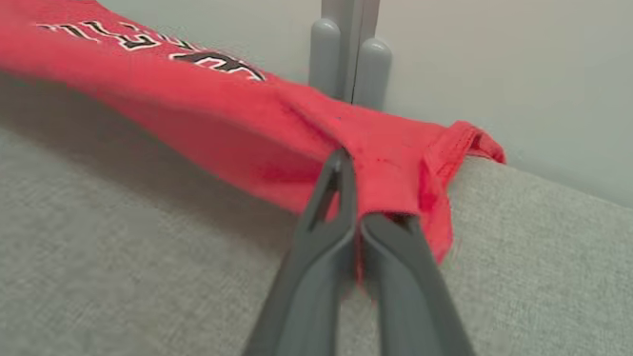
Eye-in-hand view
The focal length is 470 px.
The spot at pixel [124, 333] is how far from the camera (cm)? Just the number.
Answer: 17.9
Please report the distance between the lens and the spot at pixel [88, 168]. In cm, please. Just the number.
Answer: 22.9
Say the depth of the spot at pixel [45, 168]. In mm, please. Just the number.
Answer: 227
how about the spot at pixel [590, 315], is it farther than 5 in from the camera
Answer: yes
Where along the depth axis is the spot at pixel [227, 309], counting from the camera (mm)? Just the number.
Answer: 188
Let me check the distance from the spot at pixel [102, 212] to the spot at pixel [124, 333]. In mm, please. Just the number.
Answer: 58
